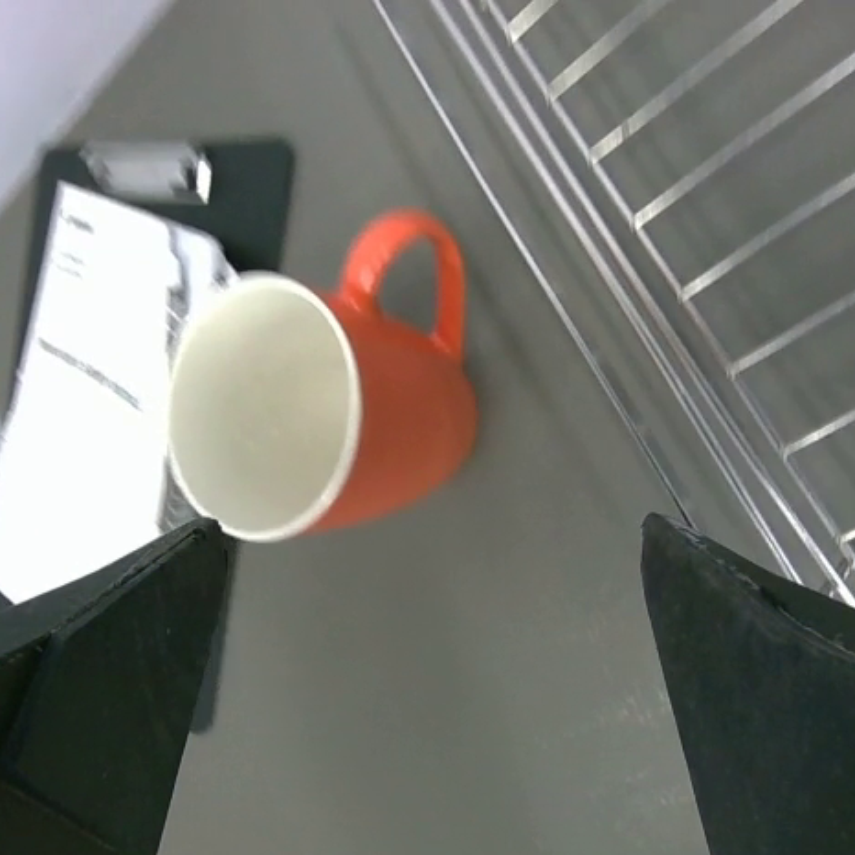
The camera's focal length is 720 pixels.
In a straight line, how far is the orange handled mug from the fingertips?
16.1 cm.
In a straight line, how far is the dish rack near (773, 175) from the fingertips?
18.5 cm.
